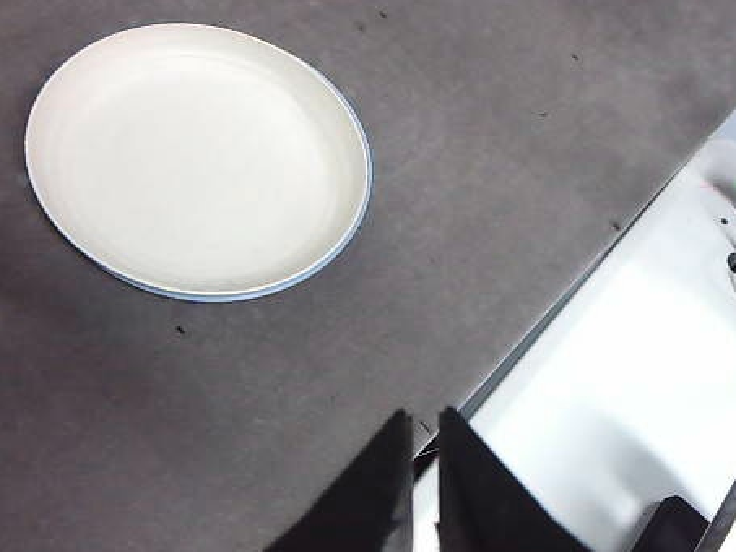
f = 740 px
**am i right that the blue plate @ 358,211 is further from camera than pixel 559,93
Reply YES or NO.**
NO

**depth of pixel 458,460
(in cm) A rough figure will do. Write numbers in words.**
ten centimetres

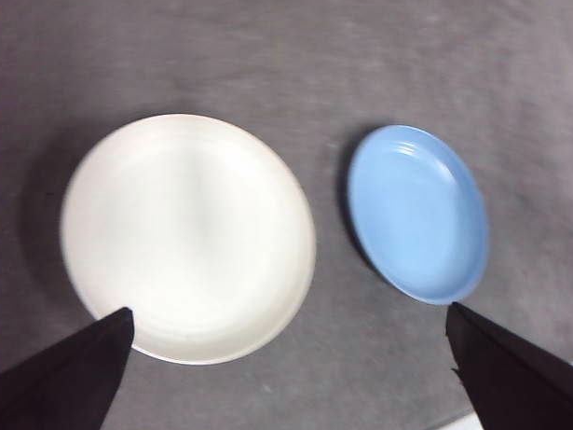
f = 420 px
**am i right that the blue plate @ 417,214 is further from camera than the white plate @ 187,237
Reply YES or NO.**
YES

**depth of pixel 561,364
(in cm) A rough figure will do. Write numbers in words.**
eight centimetres

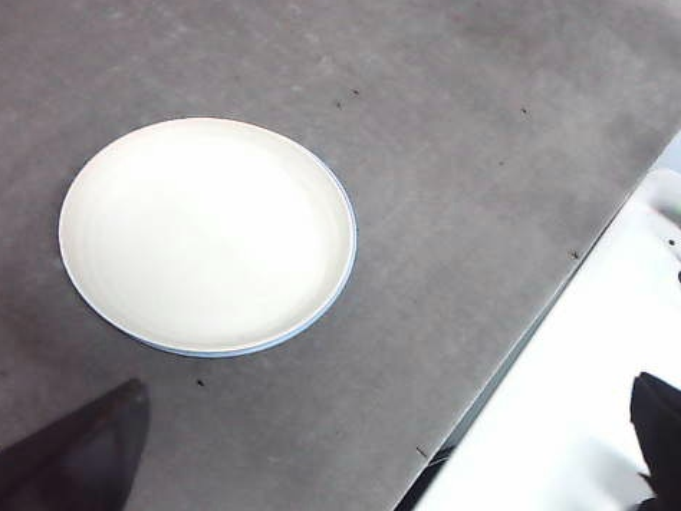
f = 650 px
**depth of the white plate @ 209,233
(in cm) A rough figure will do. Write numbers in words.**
fifty-one centimetres

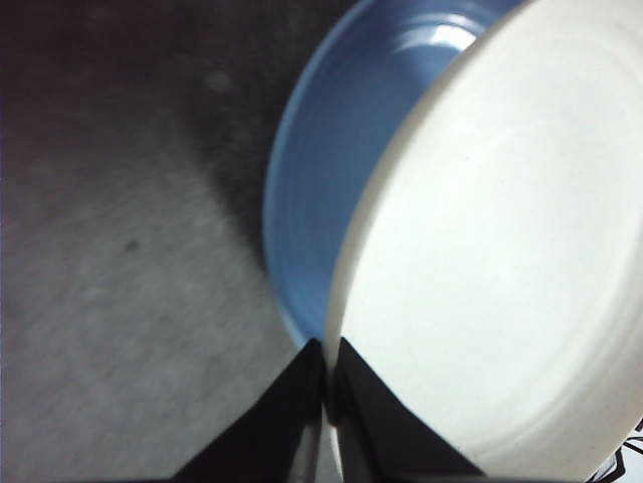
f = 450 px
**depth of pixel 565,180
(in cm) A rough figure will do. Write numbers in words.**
seventeen centimetres

